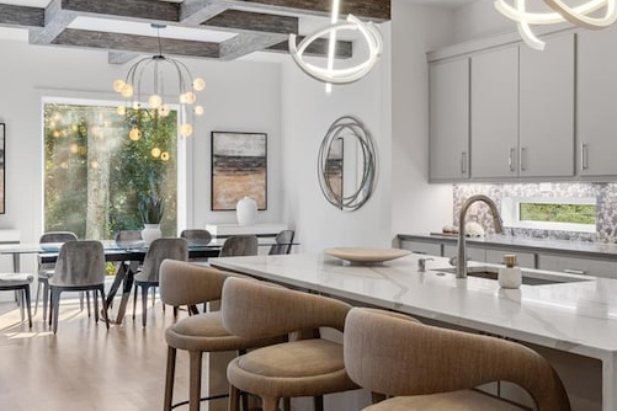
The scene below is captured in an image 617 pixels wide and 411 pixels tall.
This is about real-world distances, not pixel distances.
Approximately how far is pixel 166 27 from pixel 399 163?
2782 millimetres

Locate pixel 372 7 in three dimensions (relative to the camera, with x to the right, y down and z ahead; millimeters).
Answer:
(545, -1681, 6281)

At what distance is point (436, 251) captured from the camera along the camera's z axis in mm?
5964

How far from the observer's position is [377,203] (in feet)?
22.7

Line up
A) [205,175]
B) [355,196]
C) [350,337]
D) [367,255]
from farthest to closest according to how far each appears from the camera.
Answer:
[205,175], [355,196], [367,255], [350,337]

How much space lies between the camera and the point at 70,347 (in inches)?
226

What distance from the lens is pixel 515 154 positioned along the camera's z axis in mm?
5693

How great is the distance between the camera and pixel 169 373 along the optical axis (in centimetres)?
350

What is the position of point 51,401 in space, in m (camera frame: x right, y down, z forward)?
(-1.48, 1.13, 4.27)

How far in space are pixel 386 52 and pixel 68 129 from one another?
13.5 feet

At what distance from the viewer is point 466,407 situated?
2080mm

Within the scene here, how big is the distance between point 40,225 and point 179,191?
174 centimetres

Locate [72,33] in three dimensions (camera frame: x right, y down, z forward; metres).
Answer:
(-2.26, -1.64, 7.05)

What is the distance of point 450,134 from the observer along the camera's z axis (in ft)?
20.9

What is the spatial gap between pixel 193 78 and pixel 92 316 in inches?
127

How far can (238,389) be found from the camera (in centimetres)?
277

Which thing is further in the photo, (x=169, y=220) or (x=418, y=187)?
(x=169, y=220)

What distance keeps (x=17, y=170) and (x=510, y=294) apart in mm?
6789

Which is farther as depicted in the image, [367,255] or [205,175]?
[205,175]

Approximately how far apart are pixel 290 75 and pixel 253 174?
1316 mm

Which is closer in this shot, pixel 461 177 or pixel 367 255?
pixel 367 255

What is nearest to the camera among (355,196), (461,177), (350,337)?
(350,337)

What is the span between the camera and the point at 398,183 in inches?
254
